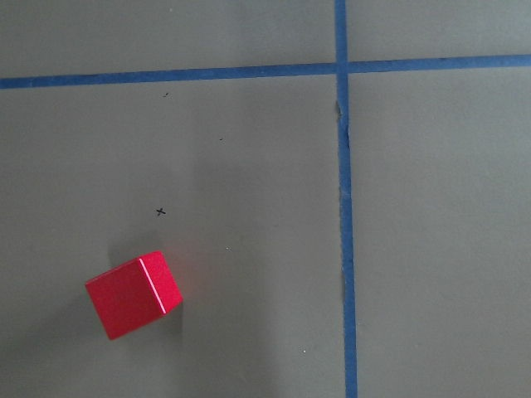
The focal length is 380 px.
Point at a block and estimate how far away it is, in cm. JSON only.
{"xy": [137, 292], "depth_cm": 29.1}
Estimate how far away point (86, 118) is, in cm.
35.0
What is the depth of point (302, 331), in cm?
33.2
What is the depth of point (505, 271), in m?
0.32
